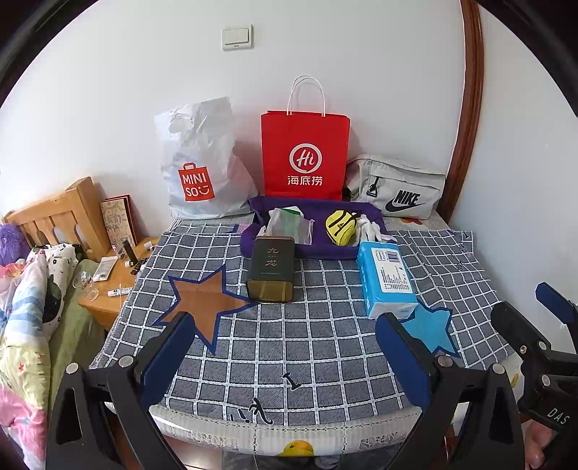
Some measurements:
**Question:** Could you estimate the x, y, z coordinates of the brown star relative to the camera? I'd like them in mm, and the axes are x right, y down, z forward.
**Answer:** [-154, 94, 388]

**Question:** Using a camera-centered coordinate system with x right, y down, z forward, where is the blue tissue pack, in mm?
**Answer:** [183, 49, 369]

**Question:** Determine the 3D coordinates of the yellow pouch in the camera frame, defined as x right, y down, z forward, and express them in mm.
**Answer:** [127, -59, 505]

